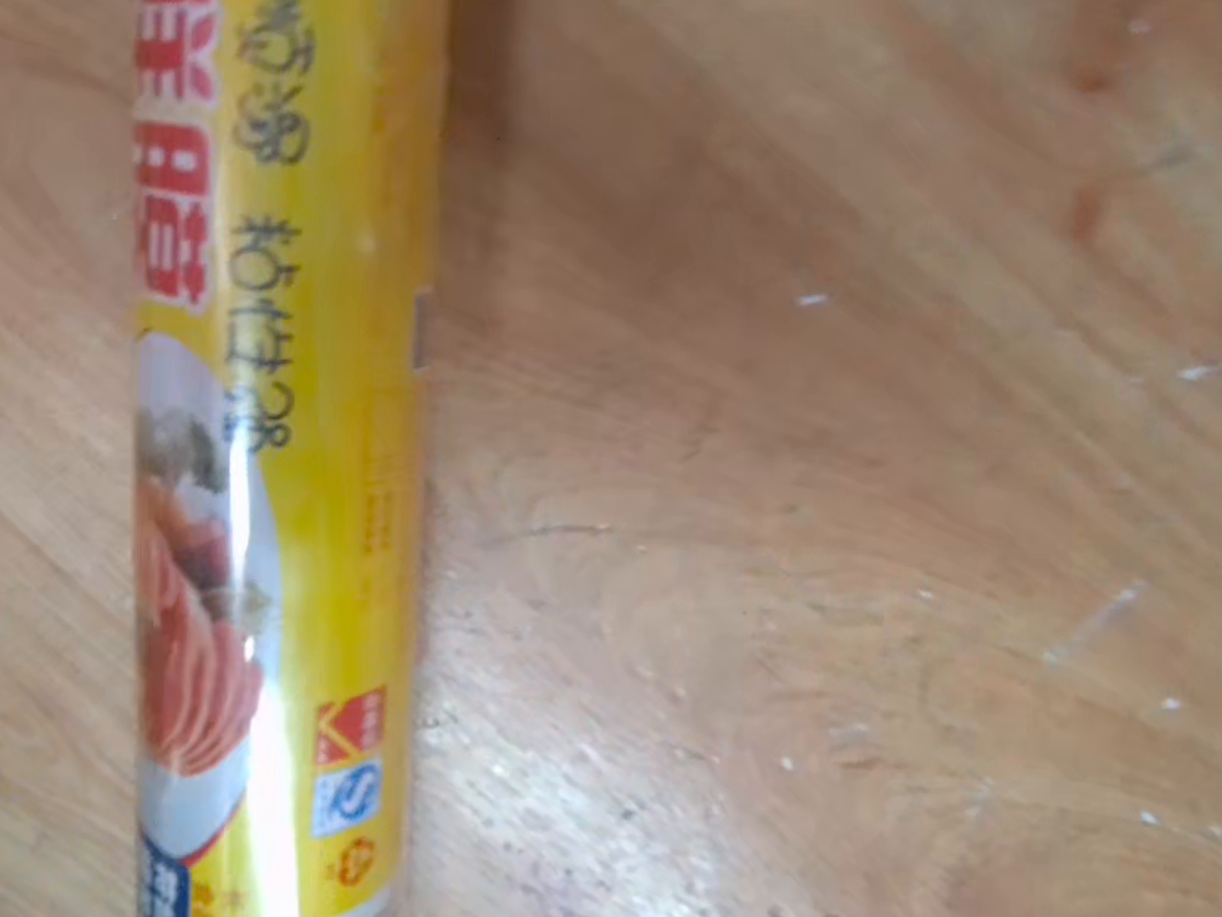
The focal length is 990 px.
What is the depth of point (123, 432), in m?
0.163
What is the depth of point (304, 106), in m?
0.117
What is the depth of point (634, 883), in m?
0.181
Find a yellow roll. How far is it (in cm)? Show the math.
Pixel: (286, 319)
Opposite edges: (134, 433), (418, 439)
Apparent size = √((418 - 134)² + (439 - 433)²) = 284 px
Actual size ≈ 3.7 cm
Depth = focal length × actual size / apparent size = 990 × 3.7 / 284 = 12.9 cm
